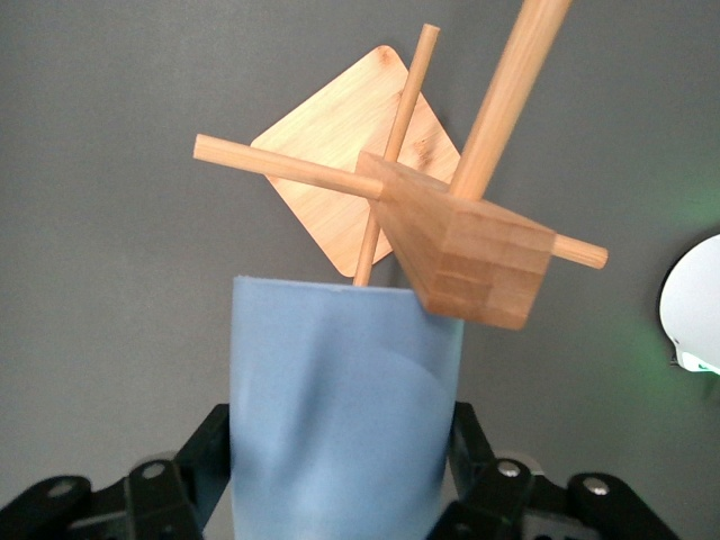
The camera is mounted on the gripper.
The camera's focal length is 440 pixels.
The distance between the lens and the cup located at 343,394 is 11.3 cm.
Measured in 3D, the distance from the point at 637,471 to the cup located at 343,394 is 61.6 cm.
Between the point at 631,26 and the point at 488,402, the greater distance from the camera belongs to the point at 488,402.
